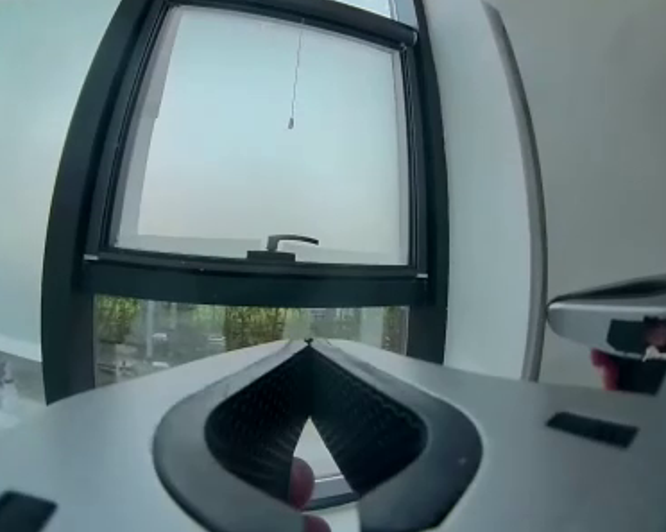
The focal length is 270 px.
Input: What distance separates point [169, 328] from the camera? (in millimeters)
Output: I'd say 600 millimeters.
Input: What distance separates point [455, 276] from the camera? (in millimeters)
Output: I'd say 717 millimeters.
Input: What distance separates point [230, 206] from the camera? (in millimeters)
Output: I'd say 618 millimeters.
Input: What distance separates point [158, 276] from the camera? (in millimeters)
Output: I'd say 515 millimeters.
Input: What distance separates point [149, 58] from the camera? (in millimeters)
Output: I'd say 468 millimeters.
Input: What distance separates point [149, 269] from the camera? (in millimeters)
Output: I'd say 505 millimeters.
